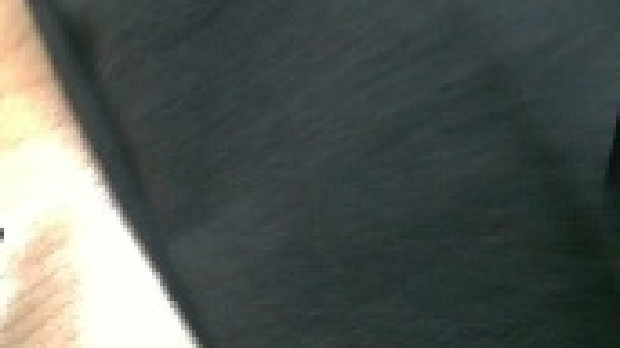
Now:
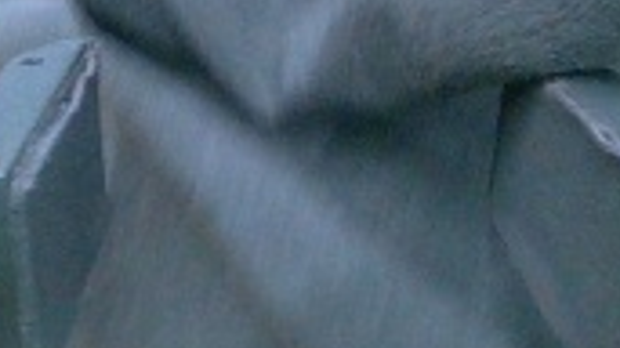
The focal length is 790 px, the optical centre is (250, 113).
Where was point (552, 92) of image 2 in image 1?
moved
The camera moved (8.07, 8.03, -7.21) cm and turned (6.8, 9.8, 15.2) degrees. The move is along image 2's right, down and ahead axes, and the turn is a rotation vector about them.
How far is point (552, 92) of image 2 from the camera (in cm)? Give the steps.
Match in image 1: it moved, so can't triangulate
Estimated depth ≈ 10.1 cm
